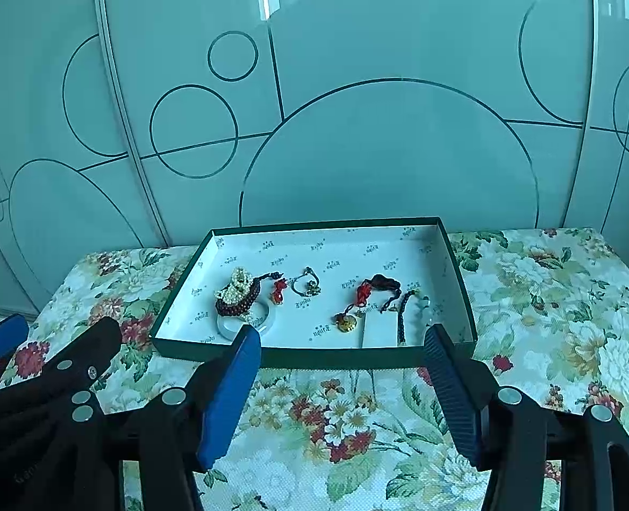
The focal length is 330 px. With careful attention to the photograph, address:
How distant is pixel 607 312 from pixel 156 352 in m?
0.549

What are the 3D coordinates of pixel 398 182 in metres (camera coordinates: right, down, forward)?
(0.122, -0.107, 0.467)

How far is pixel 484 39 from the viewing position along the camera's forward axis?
0.322 m

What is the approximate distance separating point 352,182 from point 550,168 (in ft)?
1.058

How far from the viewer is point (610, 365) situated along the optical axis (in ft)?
0.752

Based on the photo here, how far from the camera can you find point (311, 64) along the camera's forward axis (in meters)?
0.379

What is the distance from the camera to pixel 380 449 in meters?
0.234

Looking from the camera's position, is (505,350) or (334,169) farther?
(334,169)

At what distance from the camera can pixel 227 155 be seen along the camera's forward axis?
471 mm

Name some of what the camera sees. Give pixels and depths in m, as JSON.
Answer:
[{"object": "tray", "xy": [321, 359], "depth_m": 0.295}]

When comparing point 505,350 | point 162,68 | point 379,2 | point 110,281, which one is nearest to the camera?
point 505,350

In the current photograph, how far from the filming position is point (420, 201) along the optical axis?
48.1 cm

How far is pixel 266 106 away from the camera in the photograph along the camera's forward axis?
0.420 m

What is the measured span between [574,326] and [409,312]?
19.8cm

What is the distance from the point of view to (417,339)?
0.316 m

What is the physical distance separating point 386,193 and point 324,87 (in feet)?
0.594

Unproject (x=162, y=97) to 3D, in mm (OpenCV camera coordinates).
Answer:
(-232, -233, 418)

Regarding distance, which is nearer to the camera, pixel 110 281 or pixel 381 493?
pixel 381 493
